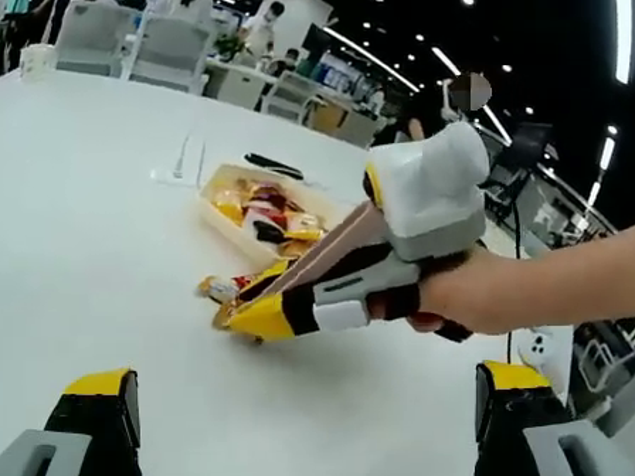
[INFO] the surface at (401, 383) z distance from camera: 26.4 centimeters
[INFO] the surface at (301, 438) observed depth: 17.5 centimeters
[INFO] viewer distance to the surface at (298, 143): 84.0 centimeters
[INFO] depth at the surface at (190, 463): 12.6 centimeters
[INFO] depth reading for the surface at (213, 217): 30.5 centimeters
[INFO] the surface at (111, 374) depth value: 8.0 centimeters
